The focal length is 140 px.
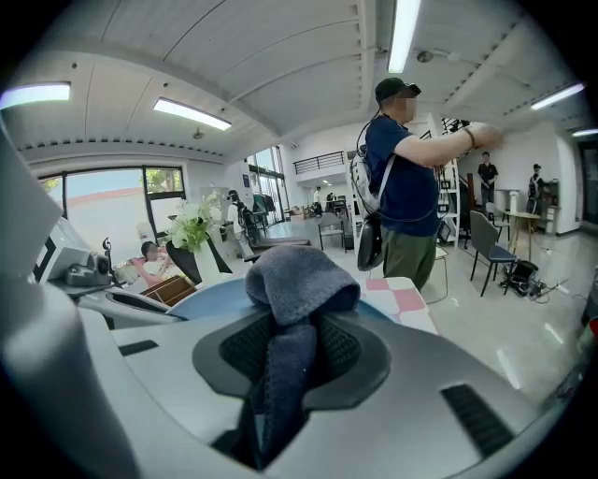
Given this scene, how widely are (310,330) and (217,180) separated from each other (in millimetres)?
4369

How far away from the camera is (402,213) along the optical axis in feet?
1.850

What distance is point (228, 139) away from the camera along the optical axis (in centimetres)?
290.2

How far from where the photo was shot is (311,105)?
6.863 feet

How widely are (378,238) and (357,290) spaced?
0.888 meters

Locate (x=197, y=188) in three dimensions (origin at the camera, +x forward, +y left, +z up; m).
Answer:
(3.016, 2.464, 1.182)

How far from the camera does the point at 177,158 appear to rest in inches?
99.45

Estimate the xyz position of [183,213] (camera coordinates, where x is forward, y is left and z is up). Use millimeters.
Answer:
(378, 359, 70)

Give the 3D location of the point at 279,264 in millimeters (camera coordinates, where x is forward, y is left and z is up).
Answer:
(97, 12, -20)

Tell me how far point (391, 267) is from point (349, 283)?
2.523 feet

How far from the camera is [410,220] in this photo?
53.8cm

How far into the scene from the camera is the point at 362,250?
888 mm

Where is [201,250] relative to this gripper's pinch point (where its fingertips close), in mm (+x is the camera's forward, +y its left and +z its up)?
(335, 327, 2)

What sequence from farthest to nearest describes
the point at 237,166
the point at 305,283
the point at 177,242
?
the point at 237,166
the point at 177,242
the point at 305,283

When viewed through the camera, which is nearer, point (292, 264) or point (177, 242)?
point (292, 264)

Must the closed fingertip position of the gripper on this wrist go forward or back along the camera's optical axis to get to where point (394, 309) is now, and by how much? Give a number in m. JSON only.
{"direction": "forward", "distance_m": 0.154}

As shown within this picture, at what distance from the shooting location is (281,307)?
79 millimetres

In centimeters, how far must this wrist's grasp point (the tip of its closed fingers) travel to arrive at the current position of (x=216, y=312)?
7.5

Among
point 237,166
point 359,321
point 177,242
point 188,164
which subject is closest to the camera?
point 359,321

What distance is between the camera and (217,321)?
0.200 ft

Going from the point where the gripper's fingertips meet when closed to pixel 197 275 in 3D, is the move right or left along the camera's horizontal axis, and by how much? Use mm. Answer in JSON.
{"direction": "left", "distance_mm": 547}

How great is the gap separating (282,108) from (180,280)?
3.060 meters

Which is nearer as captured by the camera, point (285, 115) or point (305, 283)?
point (305, 283)

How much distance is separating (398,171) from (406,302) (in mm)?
532

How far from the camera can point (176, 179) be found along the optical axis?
267.8 centimetres

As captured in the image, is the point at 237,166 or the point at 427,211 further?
the point at 237,166

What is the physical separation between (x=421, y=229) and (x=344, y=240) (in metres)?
2.203
